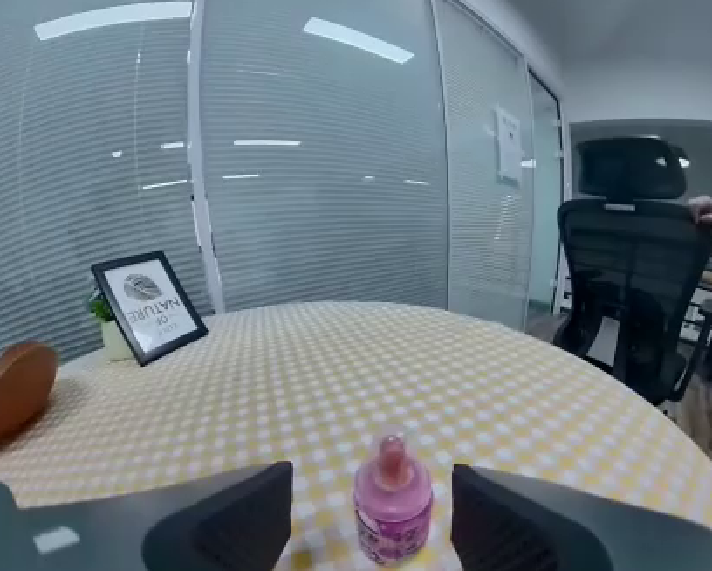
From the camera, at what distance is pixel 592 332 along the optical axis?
0.733 metres

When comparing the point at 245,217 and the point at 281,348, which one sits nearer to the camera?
the point at 281,348

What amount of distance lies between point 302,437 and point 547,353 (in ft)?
0.985

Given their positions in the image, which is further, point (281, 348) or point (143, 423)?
point (281, 348)

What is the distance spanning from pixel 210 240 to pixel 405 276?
0.776 m

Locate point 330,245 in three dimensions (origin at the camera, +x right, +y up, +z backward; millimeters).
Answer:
(-91, 145, -958)

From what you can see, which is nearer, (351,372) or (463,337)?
(351,372)

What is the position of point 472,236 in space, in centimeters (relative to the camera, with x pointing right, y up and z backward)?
(62.8, 28.4, -138.4)

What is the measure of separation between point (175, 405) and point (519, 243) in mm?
2040

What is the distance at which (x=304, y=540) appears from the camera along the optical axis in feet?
0.325

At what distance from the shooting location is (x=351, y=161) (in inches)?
37.90

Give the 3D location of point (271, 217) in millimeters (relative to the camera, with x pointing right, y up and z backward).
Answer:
(-268, 221, -837)

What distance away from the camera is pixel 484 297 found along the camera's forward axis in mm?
1533

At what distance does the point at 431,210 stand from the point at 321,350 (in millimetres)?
1028

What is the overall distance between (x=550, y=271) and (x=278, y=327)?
105.16 inches

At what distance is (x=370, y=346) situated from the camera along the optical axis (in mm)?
355

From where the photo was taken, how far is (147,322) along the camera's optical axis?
1.328ft

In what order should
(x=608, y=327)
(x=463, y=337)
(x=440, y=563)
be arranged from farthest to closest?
(x=608, y=327) > (x=463, y=337) > (x=440, y=563)

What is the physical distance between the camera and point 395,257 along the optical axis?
3.661ft

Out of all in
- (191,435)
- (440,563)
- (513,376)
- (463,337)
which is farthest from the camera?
(463,337)

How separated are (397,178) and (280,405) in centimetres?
104.0

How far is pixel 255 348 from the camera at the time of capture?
15.42 inches

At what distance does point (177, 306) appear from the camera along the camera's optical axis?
0.472 meters
